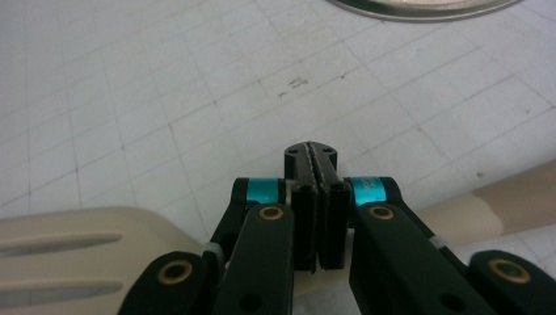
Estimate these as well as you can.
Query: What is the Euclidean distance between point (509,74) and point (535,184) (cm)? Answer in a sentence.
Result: Going straight from point (509,74) to point (535,184) covers 6.1 centimetres.
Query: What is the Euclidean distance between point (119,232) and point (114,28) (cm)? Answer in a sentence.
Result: Going straight from point (119,232) to point (114,28) covers 14.2 centimetres.
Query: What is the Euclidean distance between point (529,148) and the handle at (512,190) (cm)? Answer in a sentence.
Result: Going straight from point (529,148) to the handle at (512,190) covers 3.3 centimetres.
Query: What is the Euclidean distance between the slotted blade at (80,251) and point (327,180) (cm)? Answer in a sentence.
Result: Going straight from the slotted blade at (80,251) to point (327,180) covers 8.9 centimetres.
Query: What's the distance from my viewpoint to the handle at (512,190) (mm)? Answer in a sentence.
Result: The handle at (512,190) has a depth from the camera of 85 millimetres.
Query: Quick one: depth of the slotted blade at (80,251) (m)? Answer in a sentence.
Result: Seen from the camera, the slotted blade at (80,251) lies at a depth of 0.098 metres.
